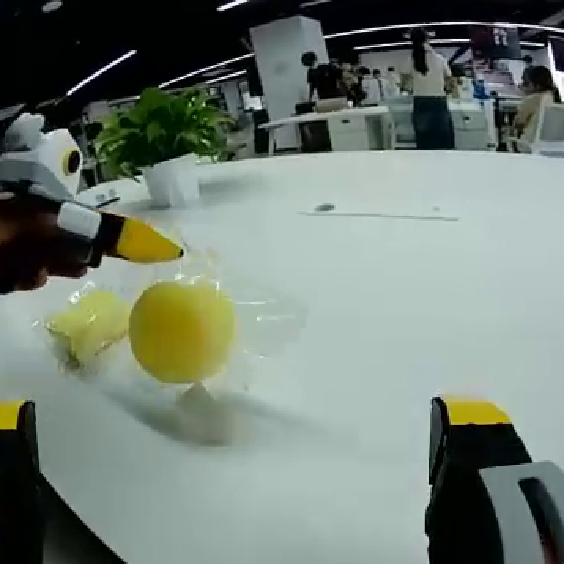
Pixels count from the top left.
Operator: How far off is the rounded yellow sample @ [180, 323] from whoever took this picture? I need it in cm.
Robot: 23.4 centimetres
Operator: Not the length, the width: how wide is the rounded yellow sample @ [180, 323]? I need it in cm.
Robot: 8.1 centimetres
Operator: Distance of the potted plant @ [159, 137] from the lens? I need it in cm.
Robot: 78.5 centimetres
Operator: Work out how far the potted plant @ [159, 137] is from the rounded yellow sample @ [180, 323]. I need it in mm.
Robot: 670 millimetres
